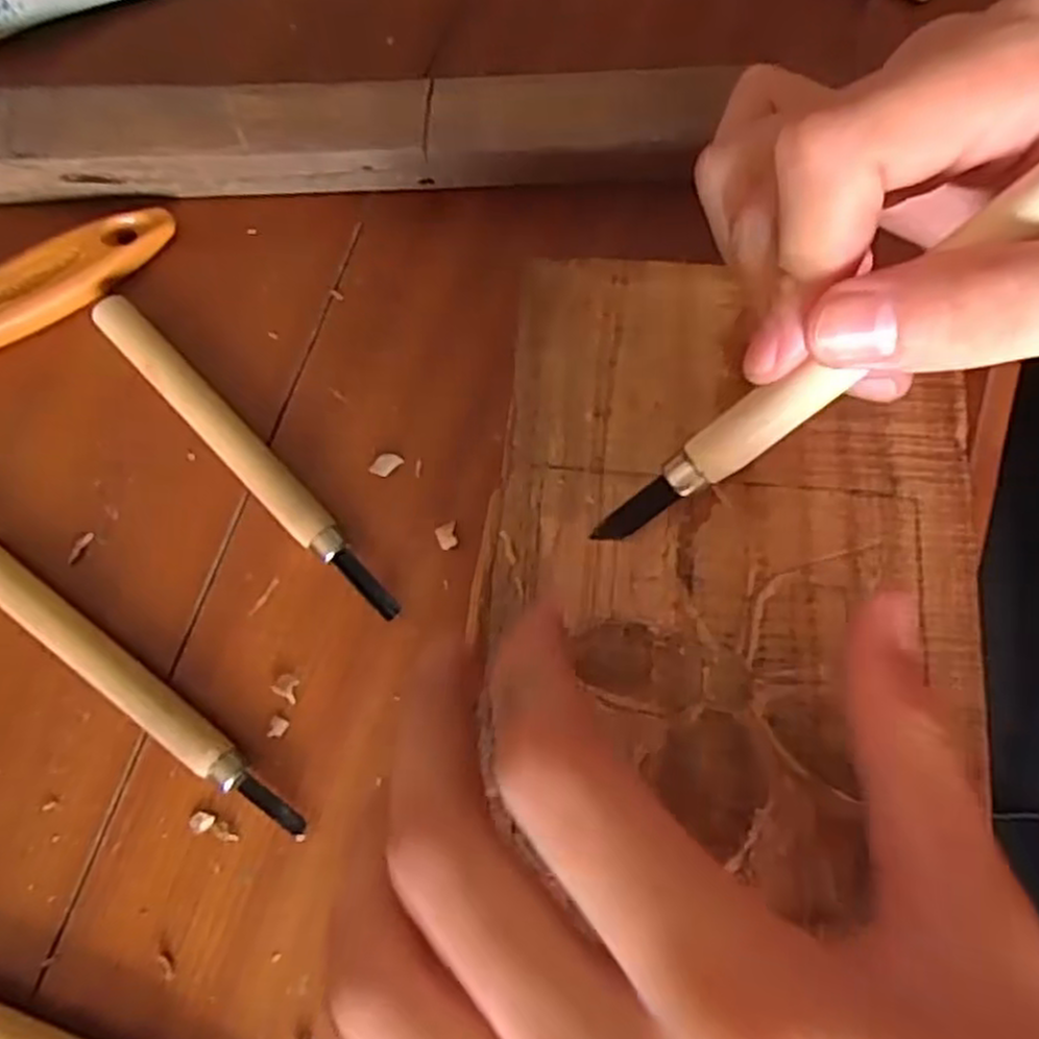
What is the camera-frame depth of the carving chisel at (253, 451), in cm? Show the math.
Edges: (99, 299), (396, 617)
Physical span across the line of sight ≈ 12.7 cm
Span in pixels = √((396 − 99)² + (617 − 299)²) = 435 px
Focal length ≈ 800 px
Depth = focal length × physical span ÷ span in pixels = 800 × 12.7 ÷ 435 = 23.4 cm
